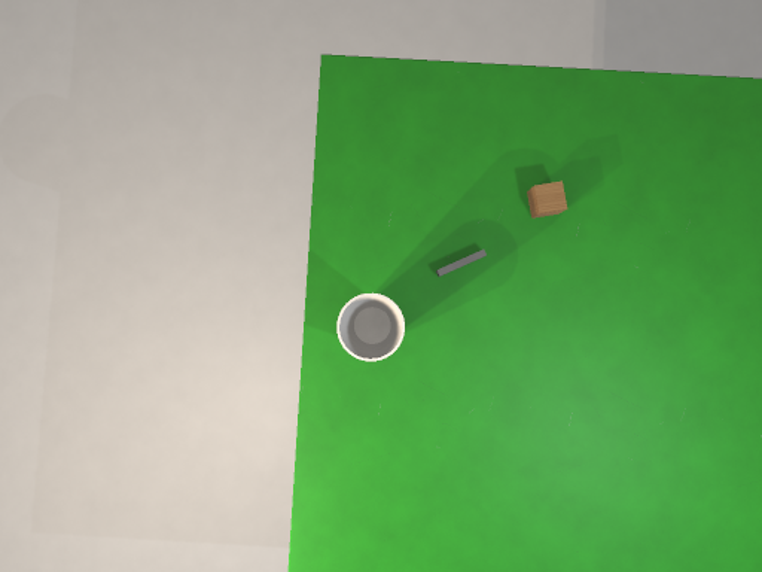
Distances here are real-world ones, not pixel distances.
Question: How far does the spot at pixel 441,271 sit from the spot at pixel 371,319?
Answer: 0.11 m.

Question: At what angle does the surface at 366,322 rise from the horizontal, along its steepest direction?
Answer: 0°.

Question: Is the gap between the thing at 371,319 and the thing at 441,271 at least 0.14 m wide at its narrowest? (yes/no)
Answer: No.

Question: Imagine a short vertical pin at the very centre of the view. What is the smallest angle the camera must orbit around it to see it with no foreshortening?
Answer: 87°.

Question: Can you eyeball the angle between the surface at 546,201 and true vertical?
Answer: 89°.

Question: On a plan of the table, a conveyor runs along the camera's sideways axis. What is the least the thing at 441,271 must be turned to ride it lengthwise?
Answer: 24°.

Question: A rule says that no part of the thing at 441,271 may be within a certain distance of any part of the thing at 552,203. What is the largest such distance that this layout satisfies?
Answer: 0.08 m.

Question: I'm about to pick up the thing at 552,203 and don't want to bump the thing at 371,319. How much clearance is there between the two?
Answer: 0.22 m.

